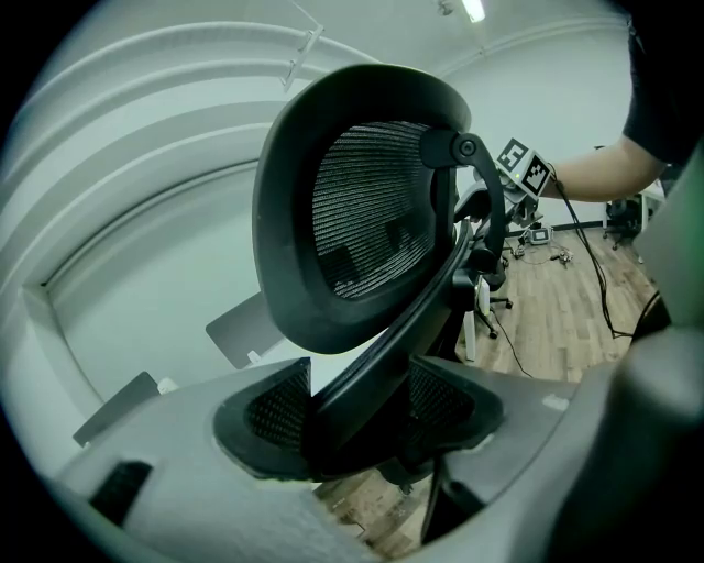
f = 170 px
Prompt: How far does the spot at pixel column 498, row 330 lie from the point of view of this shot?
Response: ~99.9 centimeters

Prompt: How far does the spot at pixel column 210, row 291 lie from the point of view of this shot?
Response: ~73.5 centimeters

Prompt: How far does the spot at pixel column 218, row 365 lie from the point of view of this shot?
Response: ~68.7 centimeters

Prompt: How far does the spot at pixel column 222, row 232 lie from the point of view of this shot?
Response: ~77.8 centimeters

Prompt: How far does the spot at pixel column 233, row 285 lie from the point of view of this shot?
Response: ~81.7 centimeters

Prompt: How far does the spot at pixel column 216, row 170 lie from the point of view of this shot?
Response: ~71.5 centimeters

